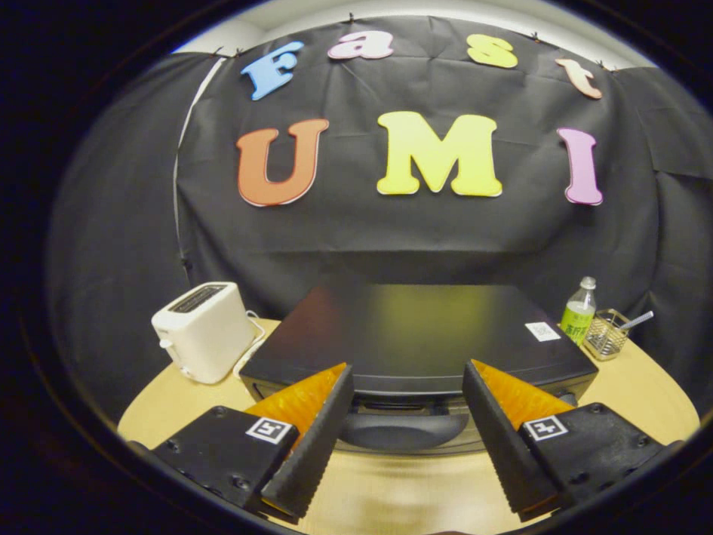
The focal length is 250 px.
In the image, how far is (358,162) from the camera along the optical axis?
0.658m

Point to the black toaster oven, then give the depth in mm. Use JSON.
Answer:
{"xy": [417, 336], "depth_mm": 229}

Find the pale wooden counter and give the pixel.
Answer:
(402,495)

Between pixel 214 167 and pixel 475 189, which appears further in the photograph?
pixel 214 167

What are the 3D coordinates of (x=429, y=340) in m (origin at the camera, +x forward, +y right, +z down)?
(0.221, 0.068, 0.081)

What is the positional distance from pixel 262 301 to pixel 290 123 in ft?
2.248

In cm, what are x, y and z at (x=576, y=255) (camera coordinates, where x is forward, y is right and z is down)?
(56.0, 69.4, -5.7)

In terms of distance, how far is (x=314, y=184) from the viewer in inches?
27.12

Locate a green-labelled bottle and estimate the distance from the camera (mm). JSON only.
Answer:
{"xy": [579, 312], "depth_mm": 316}

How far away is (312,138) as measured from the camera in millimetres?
666

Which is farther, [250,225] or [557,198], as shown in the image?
[250,225]

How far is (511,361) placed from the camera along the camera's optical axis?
16.7cm

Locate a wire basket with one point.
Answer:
(606, 334)

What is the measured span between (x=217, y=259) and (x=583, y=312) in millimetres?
1064

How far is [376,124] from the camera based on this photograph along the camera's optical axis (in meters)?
0.636

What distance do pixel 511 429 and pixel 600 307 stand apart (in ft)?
3.185

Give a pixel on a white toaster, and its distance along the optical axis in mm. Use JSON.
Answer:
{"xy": [205, 330], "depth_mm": 386}

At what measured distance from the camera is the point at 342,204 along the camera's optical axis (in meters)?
0.685

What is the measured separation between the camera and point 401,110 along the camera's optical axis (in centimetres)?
61.3

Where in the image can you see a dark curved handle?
(402,430)

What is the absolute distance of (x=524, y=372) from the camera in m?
0.149

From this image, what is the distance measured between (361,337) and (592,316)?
44.9 centimetres
